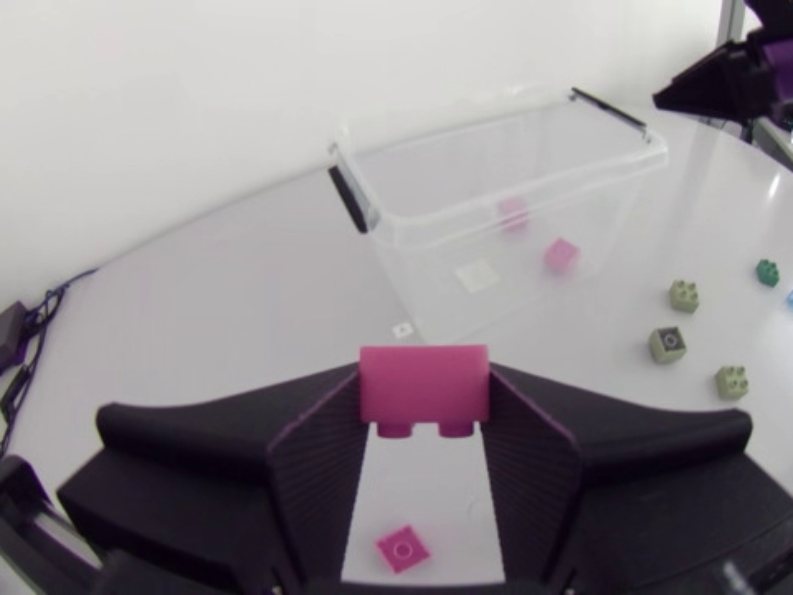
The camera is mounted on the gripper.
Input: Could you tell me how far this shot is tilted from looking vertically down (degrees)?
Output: 40
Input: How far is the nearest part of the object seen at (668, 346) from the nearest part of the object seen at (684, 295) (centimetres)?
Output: 4.5
